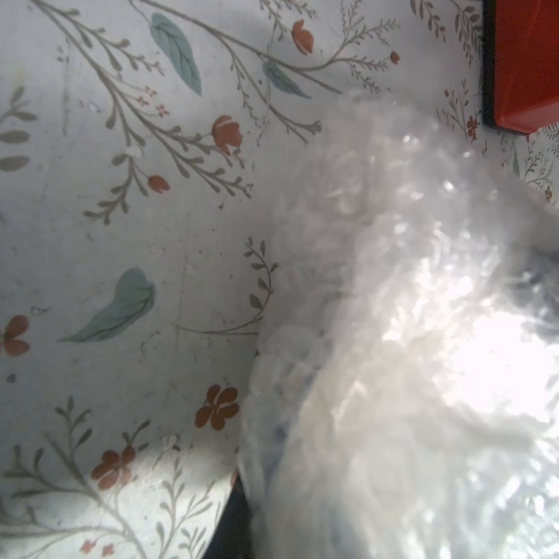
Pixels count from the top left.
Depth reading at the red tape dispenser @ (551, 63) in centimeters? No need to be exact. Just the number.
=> 18
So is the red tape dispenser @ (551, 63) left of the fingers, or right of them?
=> right
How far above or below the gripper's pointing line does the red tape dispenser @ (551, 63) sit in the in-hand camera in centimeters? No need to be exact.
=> up 11
